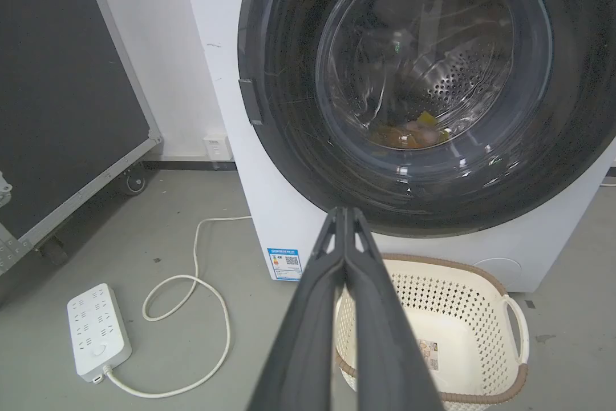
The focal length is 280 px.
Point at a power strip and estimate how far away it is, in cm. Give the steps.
Pixel: (101, 344)
Edge pixels: (71, 342), (124, 325)
Size in the image = sqrt((124 - 71)^2 + (342 - 325)^2) = 56 px
Physical size: about 11.1 cm
Distance = focal length * physical size / size in the image = 280 * 11.1 / 56 = 55.5 cm
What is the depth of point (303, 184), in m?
0.450
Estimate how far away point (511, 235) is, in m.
0.517
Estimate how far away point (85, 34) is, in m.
0.758
